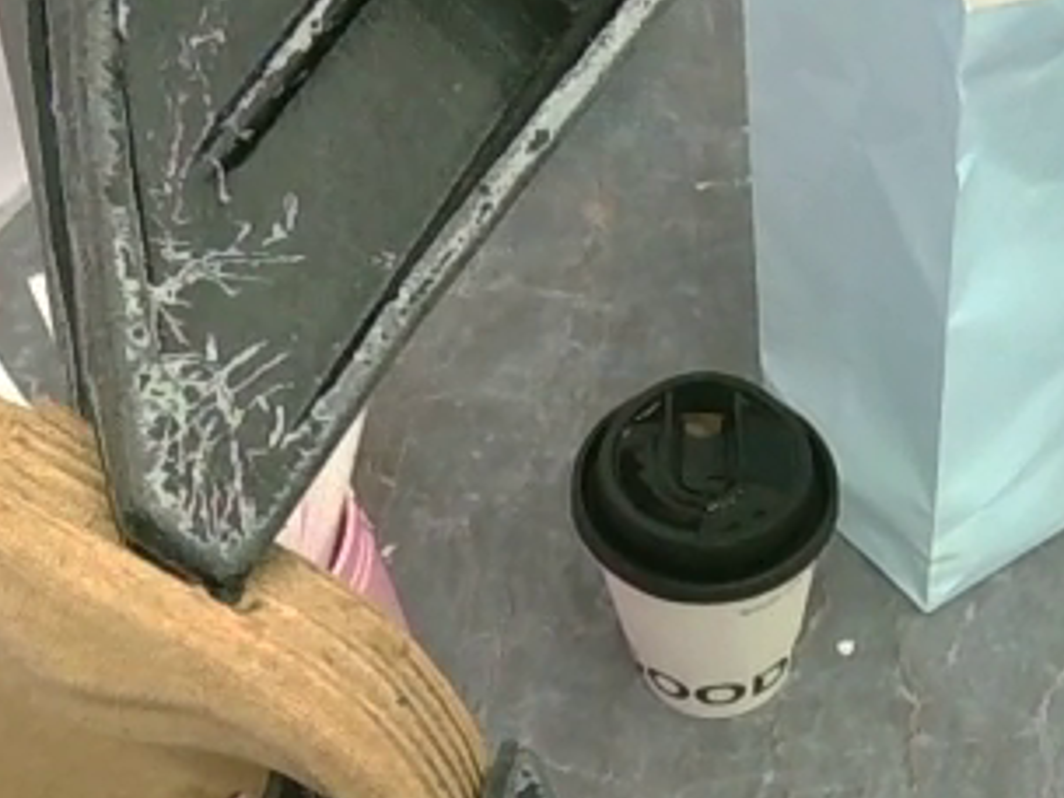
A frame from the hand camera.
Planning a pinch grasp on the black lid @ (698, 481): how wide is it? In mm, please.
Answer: I'd put it at 86 mm.
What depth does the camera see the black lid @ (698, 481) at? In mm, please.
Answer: Depth: 458 mm.
